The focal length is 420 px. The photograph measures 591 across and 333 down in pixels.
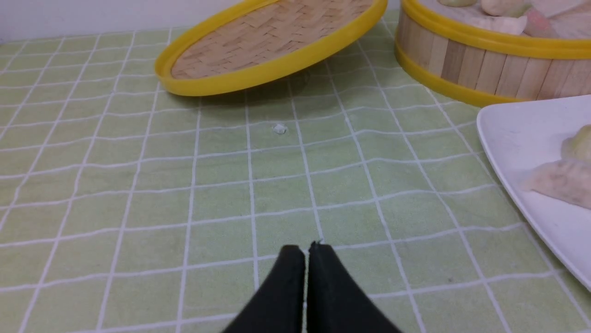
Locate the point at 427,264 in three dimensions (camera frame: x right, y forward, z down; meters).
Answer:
(0.087, 0.280, 0.062)

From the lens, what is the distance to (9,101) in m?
0.46

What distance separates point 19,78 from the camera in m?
0.49

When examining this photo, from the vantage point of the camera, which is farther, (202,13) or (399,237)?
(202,13)

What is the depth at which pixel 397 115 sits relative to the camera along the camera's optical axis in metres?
0.41

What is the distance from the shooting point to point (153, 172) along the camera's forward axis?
360mm

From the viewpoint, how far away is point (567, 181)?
0.30 metres

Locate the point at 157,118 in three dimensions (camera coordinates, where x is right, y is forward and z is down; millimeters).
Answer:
(-141, 421, -54)

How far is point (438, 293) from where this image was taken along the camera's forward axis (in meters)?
0.27

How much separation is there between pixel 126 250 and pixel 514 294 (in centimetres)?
26.0

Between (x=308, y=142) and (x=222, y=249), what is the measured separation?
13.6 cm

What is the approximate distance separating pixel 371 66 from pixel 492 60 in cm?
13.7

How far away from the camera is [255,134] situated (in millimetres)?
395

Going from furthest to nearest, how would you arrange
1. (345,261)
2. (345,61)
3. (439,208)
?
(345,61) → (439,208) → (345,261)

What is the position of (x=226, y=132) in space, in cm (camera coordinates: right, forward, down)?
(-6.8, 39.9, -3.8)

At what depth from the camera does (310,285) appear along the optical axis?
0.10 meters

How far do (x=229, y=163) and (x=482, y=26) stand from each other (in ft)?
1.08

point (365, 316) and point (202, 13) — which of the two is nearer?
point (365, 316)

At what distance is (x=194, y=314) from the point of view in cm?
26.0

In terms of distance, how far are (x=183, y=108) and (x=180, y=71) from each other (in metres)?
0.06

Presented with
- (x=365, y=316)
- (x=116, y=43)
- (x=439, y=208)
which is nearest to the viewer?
(x=365, y=316)

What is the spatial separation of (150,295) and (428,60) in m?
0.34
